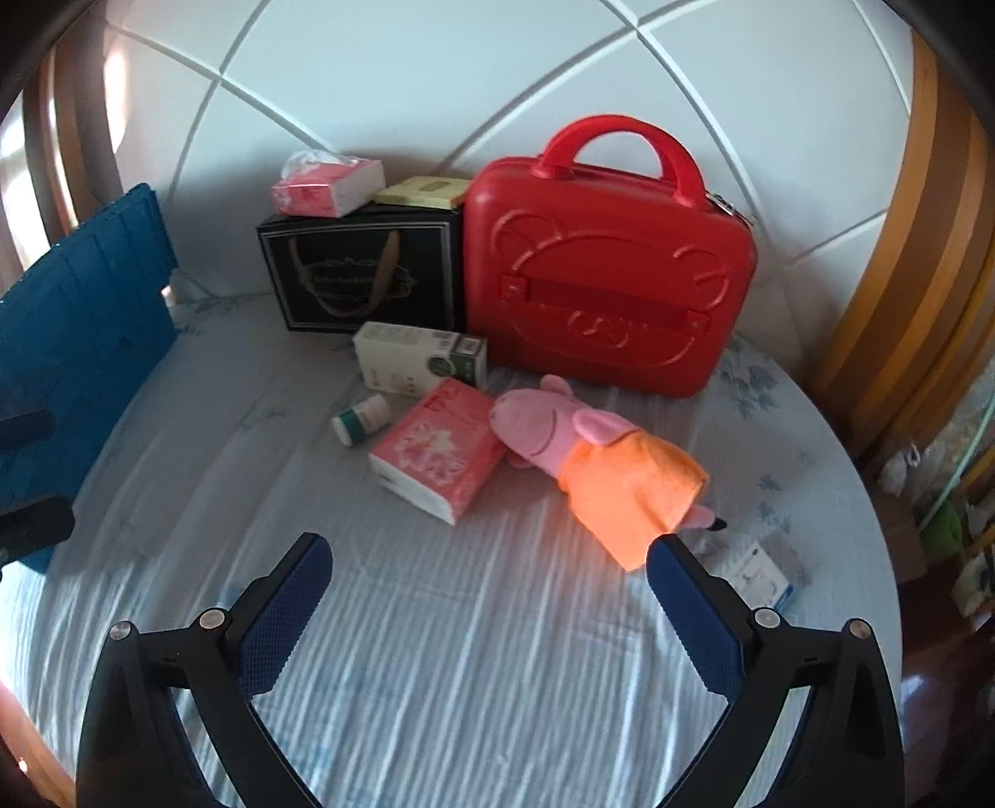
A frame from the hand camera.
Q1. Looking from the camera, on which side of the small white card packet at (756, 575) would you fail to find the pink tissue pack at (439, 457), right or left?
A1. right

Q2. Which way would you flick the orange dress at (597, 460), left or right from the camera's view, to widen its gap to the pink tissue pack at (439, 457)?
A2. right

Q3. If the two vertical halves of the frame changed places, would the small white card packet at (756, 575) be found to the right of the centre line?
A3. no

